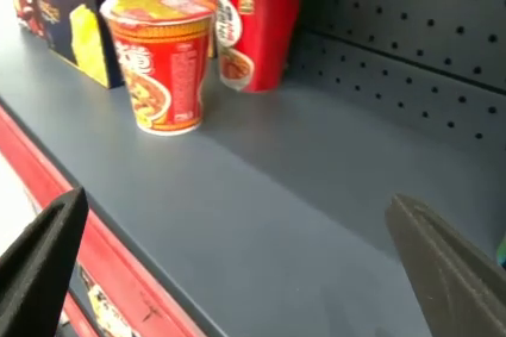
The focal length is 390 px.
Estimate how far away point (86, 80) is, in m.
0.42
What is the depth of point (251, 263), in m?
0.24
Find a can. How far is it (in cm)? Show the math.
Position in the image: (254, 22)
Edge pixels: (218, 45), (288, 45)
Apparent size = 288 - 218 = 70 px
True size: about 6.6 cm
Depth = focal length * true size / apparent size = 390 * 6.6 / 70 = 36.8 cm
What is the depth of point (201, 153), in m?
0.33
